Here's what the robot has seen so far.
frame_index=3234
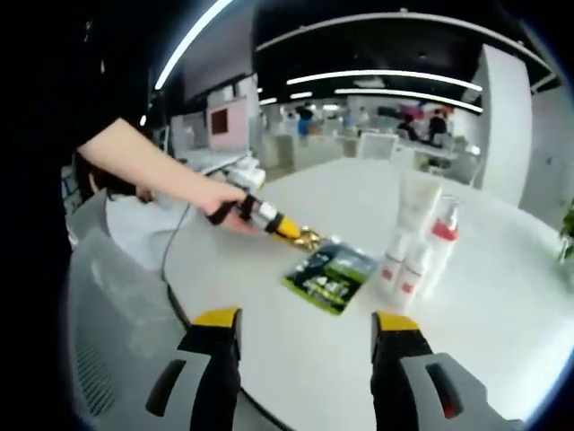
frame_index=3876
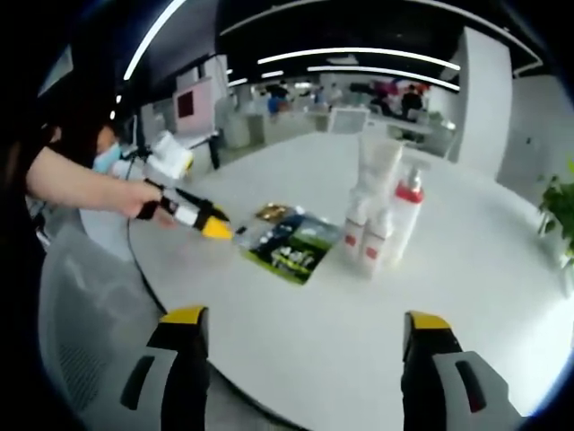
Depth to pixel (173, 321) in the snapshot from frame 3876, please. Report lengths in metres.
0.08
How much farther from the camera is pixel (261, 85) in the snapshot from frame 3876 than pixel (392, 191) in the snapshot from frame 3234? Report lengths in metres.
2.99
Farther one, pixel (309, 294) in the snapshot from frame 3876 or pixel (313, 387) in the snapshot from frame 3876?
pixel (309, 294) in the snapshot from frame 3876
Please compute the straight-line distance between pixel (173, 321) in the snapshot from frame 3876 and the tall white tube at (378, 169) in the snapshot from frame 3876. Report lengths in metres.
0.25
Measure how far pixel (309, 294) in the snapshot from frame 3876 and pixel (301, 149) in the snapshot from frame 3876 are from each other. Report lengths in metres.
0.69
